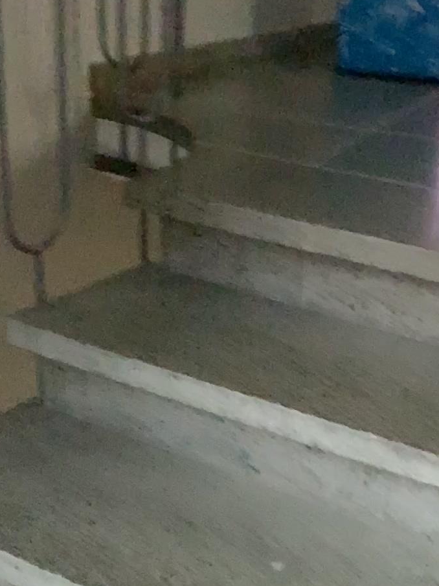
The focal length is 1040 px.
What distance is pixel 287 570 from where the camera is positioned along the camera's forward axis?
1.33 metres

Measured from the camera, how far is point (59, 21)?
248 cm

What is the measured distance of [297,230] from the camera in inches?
68.0

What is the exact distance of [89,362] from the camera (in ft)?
5.14

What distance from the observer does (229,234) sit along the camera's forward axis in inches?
72.0

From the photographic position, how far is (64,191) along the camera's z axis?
2.62m

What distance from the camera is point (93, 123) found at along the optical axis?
262cm

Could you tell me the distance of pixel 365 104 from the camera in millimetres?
2715

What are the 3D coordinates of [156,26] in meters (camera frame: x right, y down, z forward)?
(-0.16, -0.70, 2.83)

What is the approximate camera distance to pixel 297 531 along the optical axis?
1409 mm

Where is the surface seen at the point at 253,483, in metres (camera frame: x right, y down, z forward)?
(0.05, 0.28, 1.51)

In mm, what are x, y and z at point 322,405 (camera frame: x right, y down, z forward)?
(141, 155, 1417)
